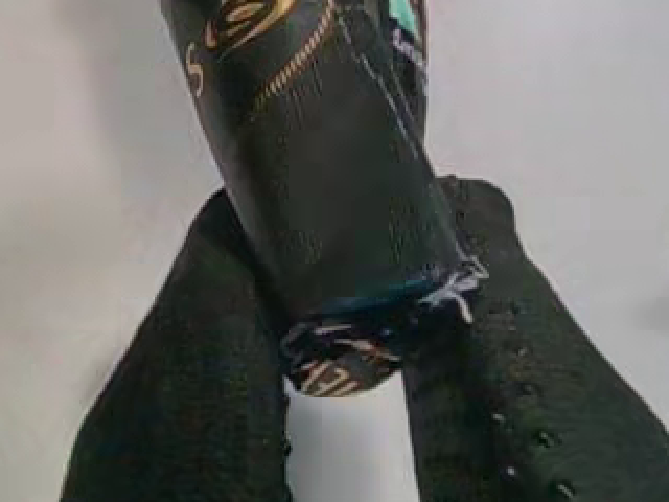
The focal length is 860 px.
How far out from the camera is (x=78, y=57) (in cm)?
23.7

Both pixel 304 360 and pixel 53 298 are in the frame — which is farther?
pixel 53 298

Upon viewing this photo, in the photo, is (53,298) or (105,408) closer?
(105,408)

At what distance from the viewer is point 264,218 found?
0.077 meters

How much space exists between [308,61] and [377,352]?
28 millimetres

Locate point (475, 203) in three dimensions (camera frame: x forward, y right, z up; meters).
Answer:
(0.089, 0.014, 0.005)

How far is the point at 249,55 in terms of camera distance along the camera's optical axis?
81 mm

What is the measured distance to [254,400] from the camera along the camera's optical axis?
69 millimetres

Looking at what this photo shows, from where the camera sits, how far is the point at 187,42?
87mm

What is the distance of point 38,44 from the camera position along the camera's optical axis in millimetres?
238

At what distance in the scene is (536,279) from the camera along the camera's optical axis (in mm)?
79

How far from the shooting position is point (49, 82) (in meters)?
0.229

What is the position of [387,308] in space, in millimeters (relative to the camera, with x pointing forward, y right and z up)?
(74, 4, -5)

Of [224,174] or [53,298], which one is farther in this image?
[53,298]

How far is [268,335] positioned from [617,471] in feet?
0.096

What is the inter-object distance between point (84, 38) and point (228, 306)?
19.2 cm

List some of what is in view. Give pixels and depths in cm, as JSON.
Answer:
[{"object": "dark foil snack wrapper", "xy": [289, 59], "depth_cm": 8.0}]
